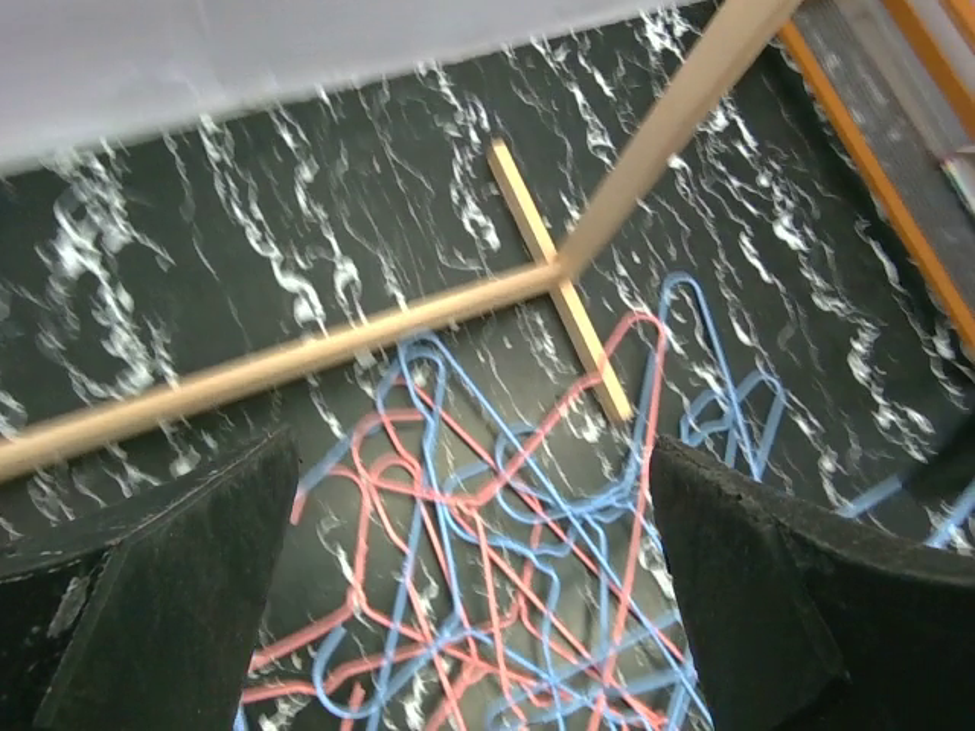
Would the wooden bar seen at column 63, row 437 be cut away before the middle if you cropped the photo bit by bit from its left side? yes
Someone directly behind the camera, looking where it looks, wants to face the wooden bar. Should they turn right or left? left
